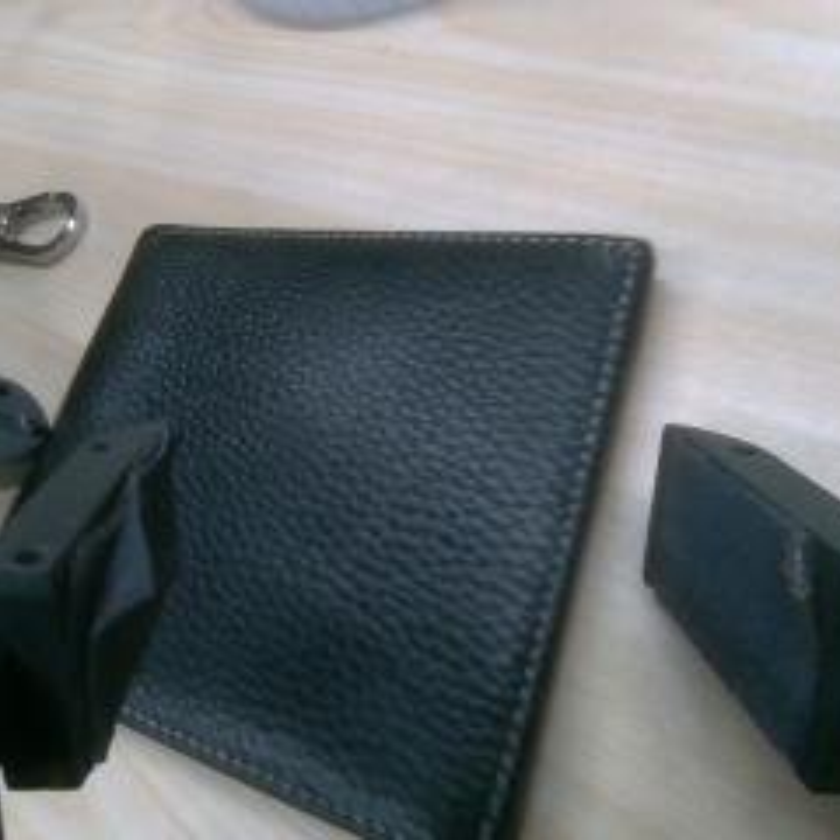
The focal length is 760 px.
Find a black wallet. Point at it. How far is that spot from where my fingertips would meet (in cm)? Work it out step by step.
Where the fingertips would meet: at (401, 478), depth ≈ 11.2 cm
Black wallet: at (376, 372), depth ≈ 13.6 cm
Ahead = object depth - fingertip depth = 13.6 - 11.2 = 2.4 cm
Right of the fingertips ≈ -0.3 cm
Down from the fingertips ≈ -1.7 cm
Total distance = √(ahead² + right² + down²) = √(2.4² + (-0.3)² + (-1.7)²) = 3.0 cm
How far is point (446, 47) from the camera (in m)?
0.176
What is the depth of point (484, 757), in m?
0.104
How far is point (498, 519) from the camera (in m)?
0.116
